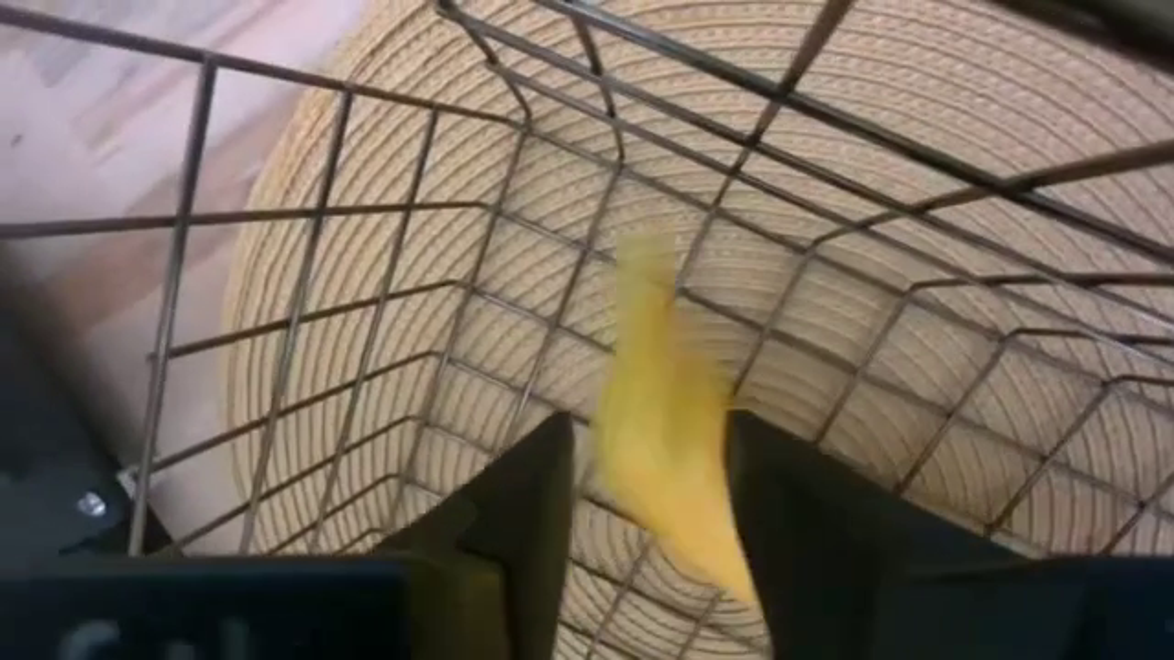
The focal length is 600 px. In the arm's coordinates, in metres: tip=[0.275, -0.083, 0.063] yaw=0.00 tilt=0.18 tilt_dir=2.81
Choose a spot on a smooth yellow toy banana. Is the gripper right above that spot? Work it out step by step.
Smooth yellow toy banana: pixel (666, 391)
Going straight down, the gripper lands at: (667, 336)
Error right in the image ≈ 0.001 m
Error up in the image ≈ -0.013 m
Image right, in the arm's axes = (cos(yaw), sin(yaw)) = (cos(0.00), sin(0.00)) = (1.000, 0.000)
Image up, in the arm's axes = (-sin(yaw), cos(yaw)) = (0.000, 1.000)
Move = error right * image right + error up * image up = 0.001 * (1.000, 0.000) + (-0.013) * (0.000, 1.000) = (0.001, -0.013) m
Target = tip + move = (0.275, -0.083) + (0.001, -0.013) = (0.276, -0.096) m
Distance to move = sqrt(0.001^2 + (-0.013)^2) = 0.013 m
Lined up (within 0.02 m)? 0.013 < 0.02, so yes
